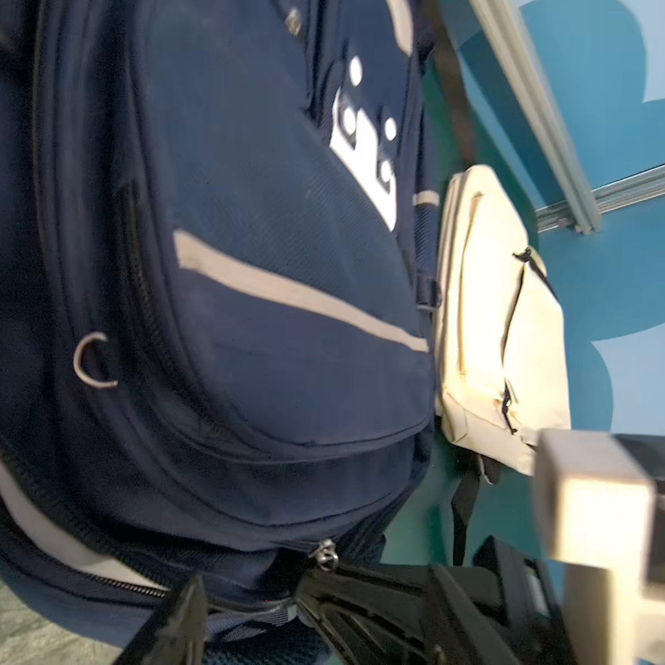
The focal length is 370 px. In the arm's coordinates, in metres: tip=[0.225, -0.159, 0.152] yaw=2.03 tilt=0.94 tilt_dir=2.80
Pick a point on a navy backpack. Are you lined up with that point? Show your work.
Navy backpack: pixel (138, 236)
Where the gripper would land if it went straight down: (221, 511)
Error right in the image ~ -0.036 m
Error up in the image ~ 0.078 m
Image right, in the arm's axes = (cos(yaw), sin(yaw)) = (cos(2.03), sin(2.03)) = (-0.443, 0.896)
Image up, in the arm's axes = (-sin(yaw), cos(yaw)) = (-0.896, -0.443)
Move = error right * image right + error up * image up = -0.036 * (-0.443, 0.896) + 0.078 * (-0.896, -0.443) = (-0.054, -0.067) m
Target = tip + move = (0.225, -0.159) + (-0.054, -0.067) = (0.171, -0.226) m
Distance to move = sqrt((-0.054)**2 + (-0.067)**2) = 0.086 m
Lined up (within 0.02 m)? 0.086 >= 0.02, so no
